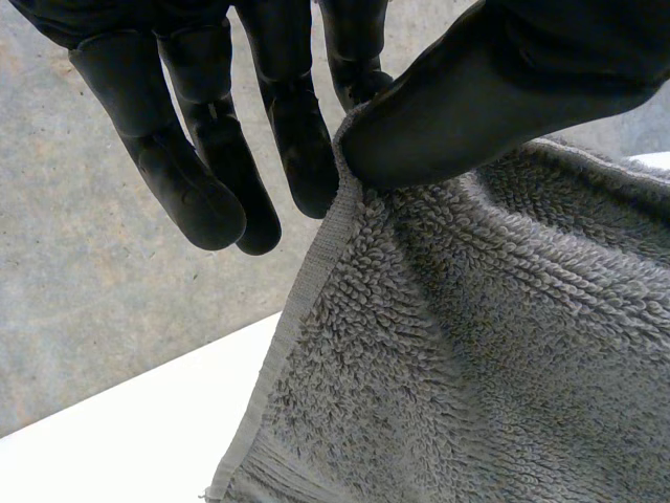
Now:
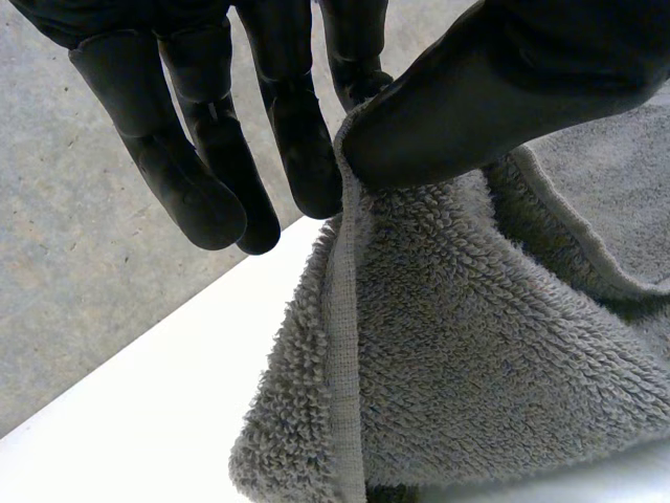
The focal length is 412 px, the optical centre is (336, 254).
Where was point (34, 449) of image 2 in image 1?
[70, 443]
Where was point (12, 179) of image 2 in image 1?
[117, 184]
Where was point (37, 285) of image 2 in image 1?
[111, 284]
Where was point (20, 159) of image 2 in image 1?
[128, 168]
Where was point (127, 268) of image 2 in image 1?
[193, 285]
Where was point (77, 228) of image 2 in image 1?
[160, 239]
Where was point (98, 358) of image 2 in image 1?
[146, 365]
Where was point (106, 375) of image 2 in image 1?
[149, 385]
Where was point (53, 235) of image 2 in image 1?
[138, 241]
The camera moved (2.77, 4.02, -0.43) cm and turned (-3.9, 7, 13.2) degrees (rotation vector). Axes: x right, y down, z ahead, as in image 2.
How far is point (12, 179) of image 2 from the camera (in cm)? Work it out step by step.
In image 1: (117, 184)
Lens distortion: small
With the camera's turn undone = (117, 184) rotated by (3.9, -7, -13.2) degrees = (30, 211)
Parallax in y = 211 - 179 = 32 px
Pixels from centre = 211 - 254 = -43 px
Depth = (focal length * move down - pixels from centre * move ahead) / parallax = (412 * 4.02 - (-43) * (-0.43)) / 32 = (1656.24 - 18.49) / 32 = 1637.75 / 32 = 51.2 cm
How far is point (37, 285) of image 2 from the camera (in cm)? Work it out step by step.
In image 1: (111, 284)
Lens distortion: small
With the camera's turn undone = (111, 284) rotated by (3.9, -7, -13.2) degrees = (54, 317)
Parallax in y = 317 - 285 = 32 px
Pixels from centre = 317 - 254 = 63 px
Depth = (focal length * move down - pixels from centre * move ahead) / parallax = (412 * 4.02 - 63 * (-0.43)) / 32 = (1656.24 - (-27.09)) / 32 = 1683.33 / 32 = 52.6 cm
